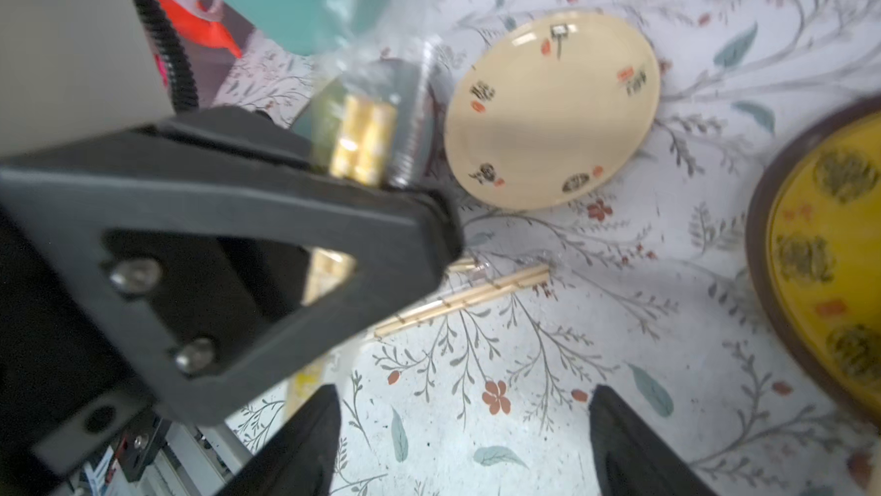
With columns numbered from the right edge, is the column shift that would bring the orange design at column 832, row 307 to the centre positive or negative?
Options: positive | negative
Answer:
positive
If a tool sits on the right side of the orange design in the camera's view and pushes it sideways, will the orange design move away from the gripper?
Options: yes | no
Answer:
no
